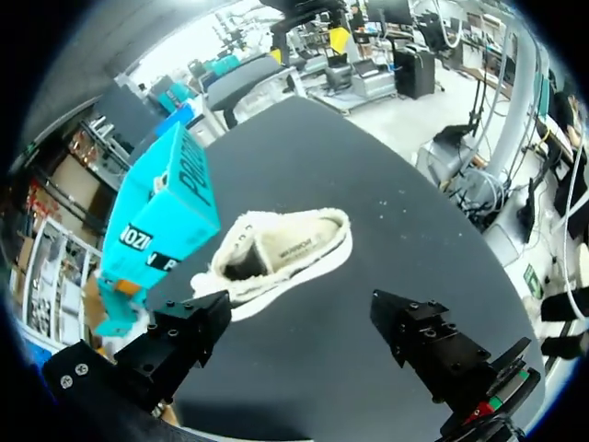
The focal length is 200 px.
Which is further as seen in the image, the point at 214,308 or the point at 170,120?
the point at 170,120

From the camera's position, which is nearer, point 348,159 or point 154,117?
point 348,159

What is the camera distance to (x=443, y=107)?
1.353m

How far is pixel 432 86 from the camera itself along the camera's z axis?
4.611 ft

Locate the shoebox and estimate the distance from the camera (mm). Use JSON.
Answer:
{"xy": [161, 212], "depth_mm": 273}

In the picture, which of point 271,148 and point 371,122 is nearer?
point 271,148

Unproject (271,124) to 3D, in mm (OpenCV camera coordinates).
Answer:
(-85, -305, 524)

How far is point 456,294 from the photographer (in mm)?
194

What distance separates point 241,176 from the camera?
0.442m

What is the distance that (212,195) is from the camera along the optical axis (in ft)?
1.422

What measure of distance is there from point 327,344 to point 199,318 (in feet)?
0.698

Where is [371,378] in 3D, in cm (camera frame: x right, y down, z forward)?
(9.2, 19.7, 18.2)

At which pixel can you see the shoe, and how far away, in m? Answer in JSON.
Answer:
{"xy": [282, 250], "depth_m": 0.284}

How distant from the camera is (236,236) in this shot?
0.239 metres

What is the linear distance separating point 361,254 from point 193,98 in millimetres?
2012

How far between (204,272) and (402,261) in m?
0.349

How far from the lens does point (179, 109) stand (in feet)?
3.212

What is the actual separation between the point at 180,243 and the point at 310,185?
28.5 cm

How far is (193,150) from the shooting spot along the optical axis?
0.467 m
